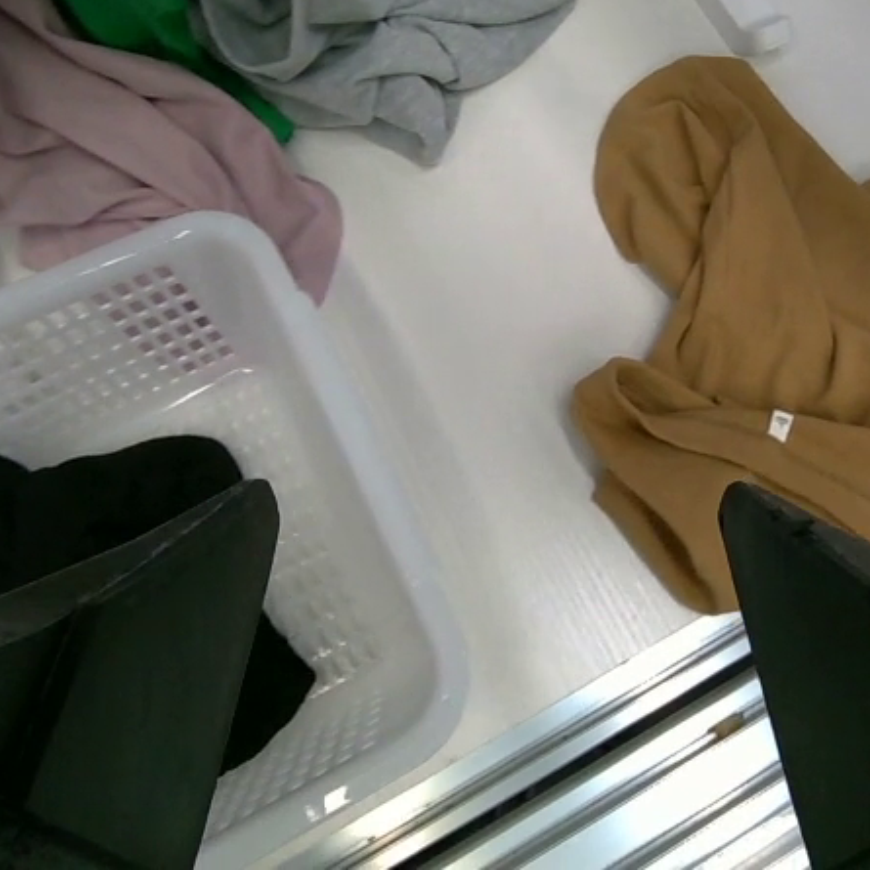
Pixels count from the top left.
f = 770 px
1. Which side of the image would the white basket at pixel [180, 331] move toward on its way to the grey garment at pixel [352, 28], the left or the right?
right
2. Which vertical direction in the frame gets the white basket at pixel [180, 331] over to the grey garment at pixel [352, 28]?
up
